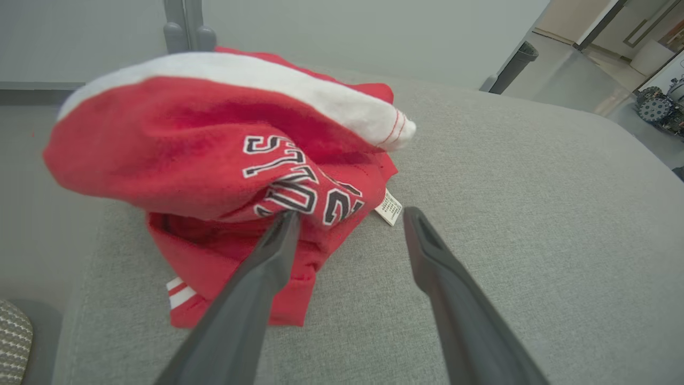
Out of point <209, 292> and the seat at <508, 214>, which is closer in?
point <209, 292>

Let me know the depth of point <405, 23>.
approximately 71.1 centimeters

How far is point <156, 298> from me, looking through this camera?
approximately 16.6 centimeters

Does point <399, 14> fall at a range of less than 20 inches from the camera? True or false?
false

